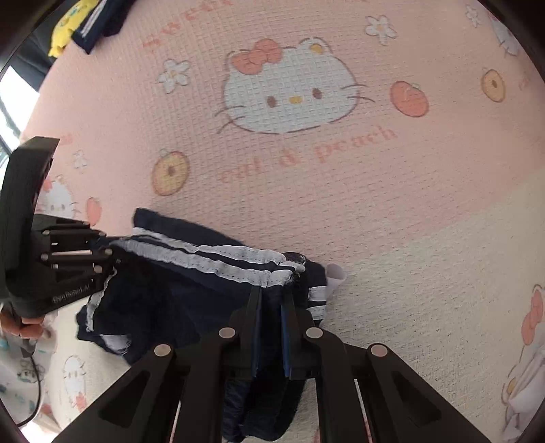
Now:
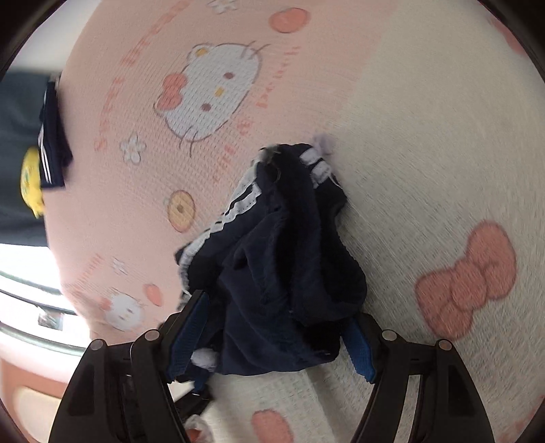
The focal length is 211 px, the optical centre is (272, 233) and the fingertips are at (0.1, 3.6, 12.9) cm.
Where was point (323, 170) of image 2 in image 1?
[319, 313]
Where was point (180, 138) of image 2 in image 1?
[223, 106]
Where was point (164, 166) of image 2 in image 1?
[188, 118]
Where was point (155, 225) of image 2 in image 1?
[136, 161]
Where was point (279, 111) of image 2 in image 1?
[330, 182]
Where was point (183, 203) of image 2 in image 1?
[177, 168]
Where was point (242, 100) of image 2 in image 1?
[307, 128]
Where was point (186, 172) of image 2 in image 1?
[202, 143]
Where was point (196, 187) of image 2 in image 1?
[200, 166]
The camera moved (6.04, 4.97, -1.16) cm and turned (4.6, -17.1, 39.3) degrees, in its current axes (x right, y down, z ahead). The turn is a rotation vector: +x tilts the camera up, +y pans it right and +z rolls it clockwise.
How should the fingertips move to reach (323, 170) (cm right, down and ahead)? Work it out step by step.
Same point in image 1: (319, 313)
Lens distortion: small
Without the rotation = (319, 313) rotated by (-4.6, 17.1, -39.3) degrees = (447, 265)
Disparity in x = 447 - 323 = 124 px
Pixels from centre = 447 - 272 = 175 px
Depth = (focal length × move right - pixels from centre × move ahead) / disparity = (211 × 6.04 - 175 × (-1.16)) / 124 = (1274.44 - (-203)) / 124 = 1477.44 / 124 = 11.9 cm
Right of the camera ≈ 3.0 cm
Down from the camera ≈ -3.8 cm
Offset = (right, down, depth) - fingertips = (3.0, -3.8, 11.9) - (0.1, 3.6, 12.9) = (2.9, -7.4, -1.0) cm
If I closed now, would that point be between the fingertips? no
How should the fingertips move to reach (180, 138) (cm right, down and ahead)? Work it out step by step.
Same point in image 1: (223, 106)
Lens distortion: noticeable, but triangulation still works here
Without the rotation = (223, 106) rotated by (-4.6, 17.1, -39.3) degrees = (226, 168)
Disparity in x = 226 - 180 = 46 px
Pixels from centre = 226 - 272 = -46 px
Depth = (focal length × move right - pixels from centre × move ahead) / disparity = (211 × 6.04 - (-46) × (-1.16)) / 46 = (1274.44 - 53.36) / 46 = 1221.08 / 46 = 26.5 cm
Right of the camera ≈ -13.5 cm
Down from the camera ≈ -14.0 cm
Offset = (right, down, depth) - fingertips = (-13.5, -14.0, 26.5) - (0.1, 3.6, 12.9) = (-13.6, -17.6, 13.6) cm
If I closed now, would that point be between the fingertips? no
